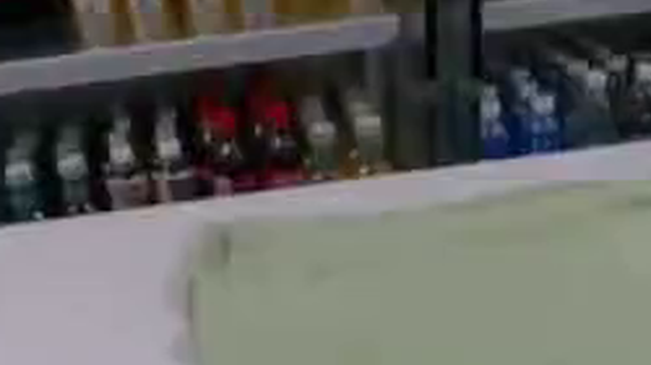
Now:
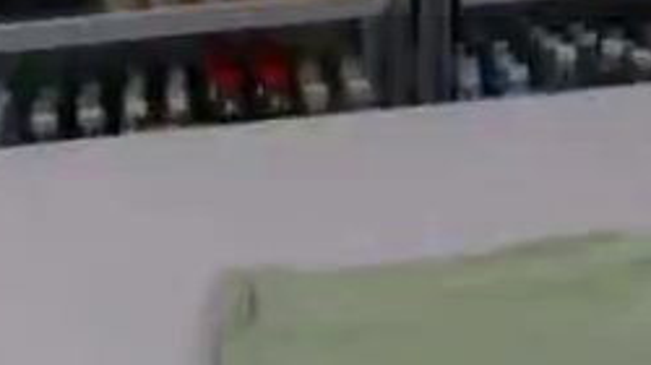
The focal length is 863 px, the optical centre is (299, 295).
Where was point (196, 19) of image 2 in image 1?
[186, 55]
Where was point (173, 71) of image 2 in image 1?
[161, 112]
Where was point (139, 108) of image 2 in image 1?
[125, 153]
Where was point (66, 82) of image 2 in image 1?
[43, 127]
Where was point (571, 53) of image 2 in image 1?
[601, 79]
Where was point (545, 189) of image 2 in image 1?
out of view
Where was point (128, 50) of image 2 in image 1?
[112, 91]
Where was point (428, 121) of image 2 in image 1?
[490, 183]
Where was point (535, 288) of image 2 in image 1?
out of view
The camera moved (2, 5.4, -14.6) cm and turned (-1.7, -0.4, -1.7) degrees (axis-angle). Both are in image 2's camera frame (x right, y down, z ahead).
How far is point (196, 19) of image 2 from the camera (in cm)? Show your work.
In image 1: (186, 55)
Lens distortion: small
Without the rotation = (186, 55) rotated by (1.7, 0.4, 1.7) degrees = (199, 24)
Disparity in y = 24 - 19 = 5 px, too small to triangulate
Depth ≈ 128.3 cm
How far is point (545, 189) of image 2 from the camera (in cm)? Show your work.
In image 1: out of view, so can't triangulate
Depth ≈ 54.3 cm
